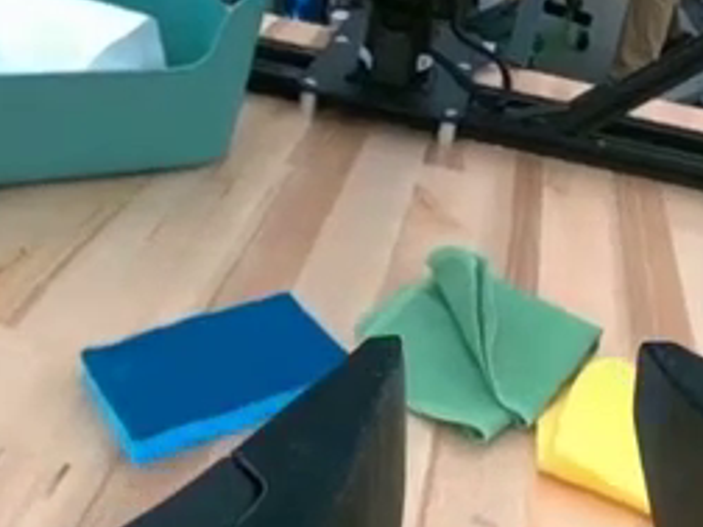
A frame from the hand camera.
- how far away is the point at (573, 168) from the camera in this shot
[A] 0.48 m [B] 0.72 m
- B
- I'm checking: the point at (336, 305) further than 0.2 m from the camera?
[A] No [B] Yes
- B
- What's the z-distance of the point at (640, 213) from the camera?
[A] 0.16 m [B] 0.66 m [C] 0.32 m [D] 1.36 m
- B
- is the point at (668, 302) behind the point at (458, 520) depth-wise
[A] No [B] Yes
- B
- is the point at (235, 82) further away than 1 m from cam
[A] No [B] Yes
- A
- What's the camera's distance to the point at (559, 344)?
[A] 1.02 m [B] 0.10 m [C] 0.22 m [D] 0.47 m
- D
